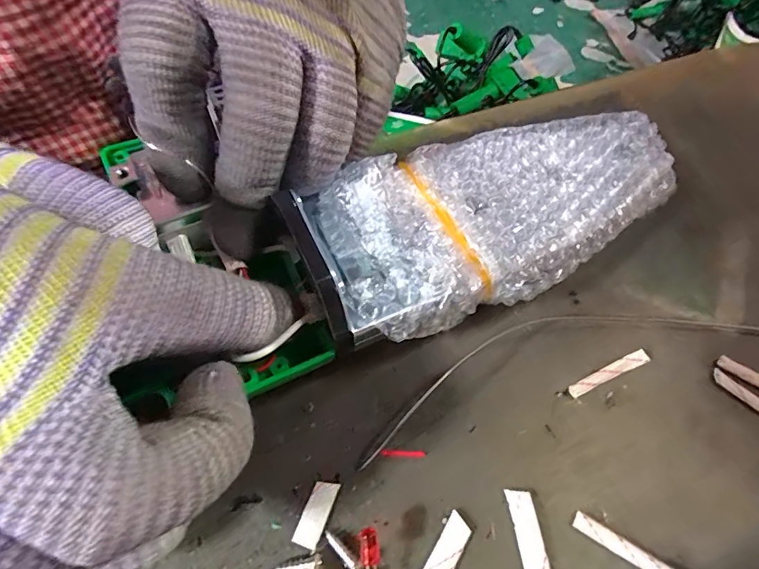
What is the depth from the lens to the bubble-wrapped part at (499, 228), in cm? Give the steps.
Edge pixels: (311, 279), (669, 153)
Actual span parallel to the image plane: about 14.0 cm
Span in pixels = sqrt((669 - 311)^2 + (279 - 153)^2) = 380 px
Focal length: about 440 px
Depth = focal length * actual span / span in pixels = 440 * 14.0 / 380 = 16.2 cm
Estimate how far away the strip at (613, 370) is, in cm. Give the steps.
Edge pixels: (568, 393), (646, 353)
Actual span parallel to the image plane: about 3.1 cm
Span in pixels = sqrt((646 - 568)^2 + (393 - 353)^2) = 88 px
Depth = focal length * actual span / span in pixels = 440 * 3.1 / 88 = 15.5 cm
